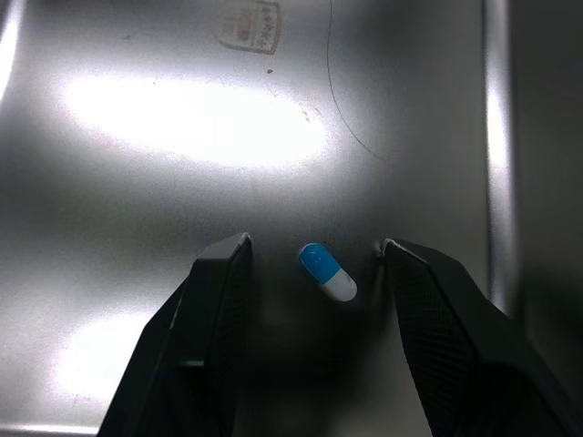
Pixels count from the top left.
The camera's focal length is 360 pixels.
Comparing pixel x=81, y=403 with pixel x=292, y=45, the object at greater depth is pixel x=292, y=45.
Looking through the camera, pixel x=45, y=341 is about 9.6 cm away.
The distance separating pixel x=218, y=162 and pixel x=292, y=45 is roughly 4.6 cm.
